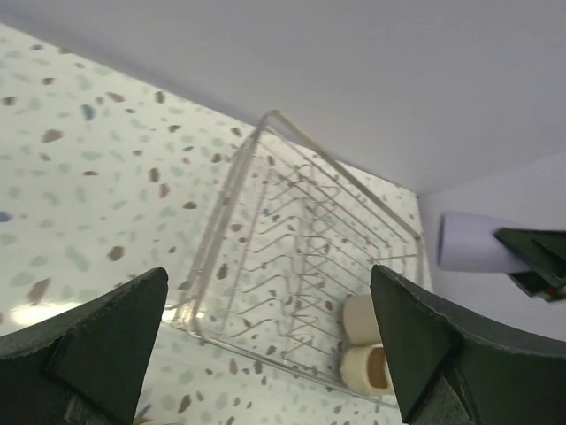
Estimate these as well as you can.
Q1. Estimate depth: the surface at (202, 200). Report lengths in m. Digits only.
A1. 0.482

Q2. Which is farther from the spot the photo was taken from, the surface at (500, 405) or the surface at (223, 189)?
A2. surface at (223, 189)

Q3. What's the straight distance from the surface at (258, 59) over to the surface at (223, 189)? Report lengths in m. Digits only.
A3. 0.186

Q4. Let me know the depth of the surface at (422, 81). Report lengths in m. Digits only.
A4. 0.527

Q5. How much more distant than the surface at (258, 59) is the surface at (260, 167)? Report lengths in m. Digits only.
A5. 0.111

